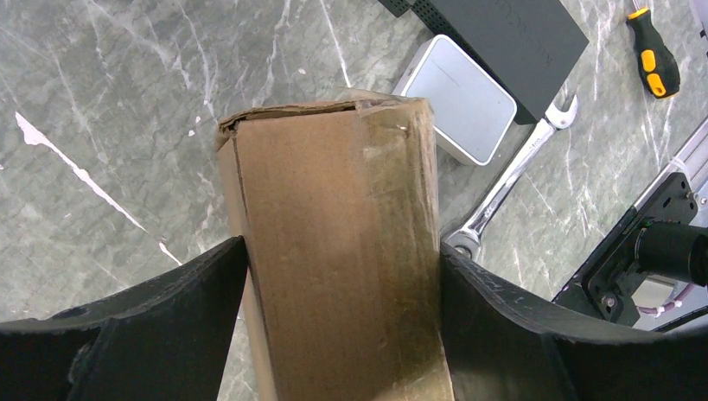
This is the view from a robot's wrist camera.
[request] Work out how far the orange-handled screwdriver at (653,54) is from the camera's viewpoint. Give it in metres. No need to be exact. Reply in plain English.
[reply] Roughly 0.40 meters.
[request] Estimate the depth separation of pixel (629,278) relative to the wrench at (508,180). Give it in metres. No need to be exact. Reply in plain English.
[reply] About 0.07 meters.
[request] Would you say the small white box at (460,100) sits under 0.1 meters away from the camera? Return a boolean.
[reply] false
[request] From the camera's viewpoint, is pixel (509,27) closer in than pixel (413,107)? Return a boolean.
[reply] false
